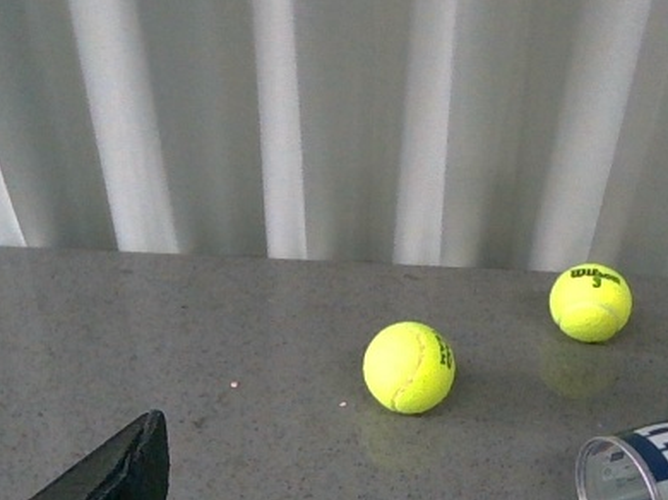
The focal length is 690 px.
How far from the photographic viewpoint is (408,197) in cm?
68.6

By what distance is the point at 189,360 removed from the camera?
22.09 inches

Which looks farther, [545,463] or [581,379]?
[581,379]

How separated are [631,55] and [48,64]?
1.736ft

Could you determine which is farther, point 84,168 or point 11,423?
point 84,168

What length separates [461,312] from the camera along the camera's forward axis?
63.5cm

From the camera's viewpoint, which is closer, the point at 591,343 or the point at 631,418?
the point at 631,418

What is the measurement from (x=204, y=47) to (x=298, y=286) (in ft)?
0.781

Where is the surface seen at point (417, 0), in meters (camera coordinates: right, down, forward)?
(0.072, -0.212, 0.595)

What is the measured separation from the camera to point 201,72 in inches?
26.00

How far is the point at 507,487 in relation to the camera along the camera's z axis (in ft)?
1.436

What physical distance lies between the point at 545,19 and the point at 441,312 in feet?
0.904

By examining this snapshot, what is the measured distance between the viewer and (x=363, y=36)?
623 millimetres

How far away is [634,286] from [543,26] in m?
0.280

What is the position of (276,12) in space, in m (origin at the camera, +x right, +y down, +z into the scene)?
(-0.047, -0.199, 0.594)

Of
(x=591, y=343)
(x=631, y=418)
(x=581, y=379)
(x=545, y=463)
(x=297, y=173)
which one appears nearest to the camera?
(x=545, y=463)

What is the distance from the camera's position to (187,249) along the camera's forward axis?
74.1cm

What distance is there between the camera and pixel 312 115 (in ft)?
2.101

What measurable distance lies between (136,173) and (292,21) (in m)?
0.219

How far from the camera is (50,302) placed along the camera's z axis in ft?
2.095

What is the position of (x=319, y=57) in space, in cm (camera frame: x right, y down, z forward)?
(-1.2, -16.9, 61.7)

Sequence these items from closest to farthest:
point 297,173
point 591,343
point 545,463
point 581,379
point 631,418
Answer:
point 545,463 < point 631,418 < point 581,379 < point 591,343 < point 297,173

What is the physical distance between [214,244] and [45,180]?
181 millimetres
